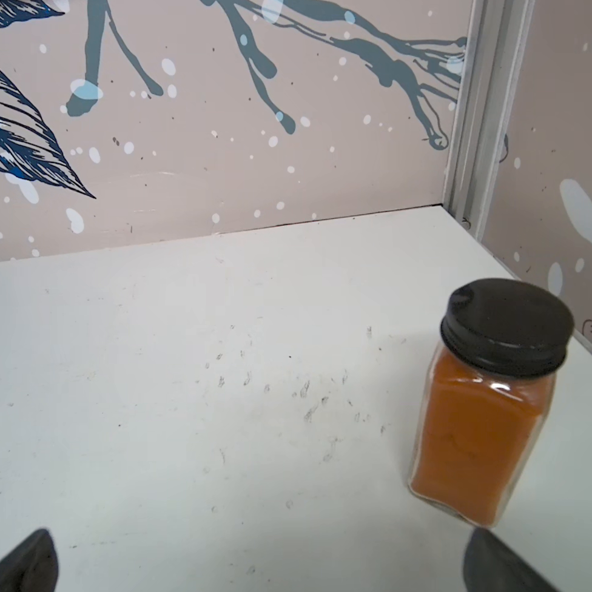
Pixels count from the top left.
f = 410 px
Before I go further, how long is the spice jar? 4.3 inches
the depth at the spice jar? 5.9 inches
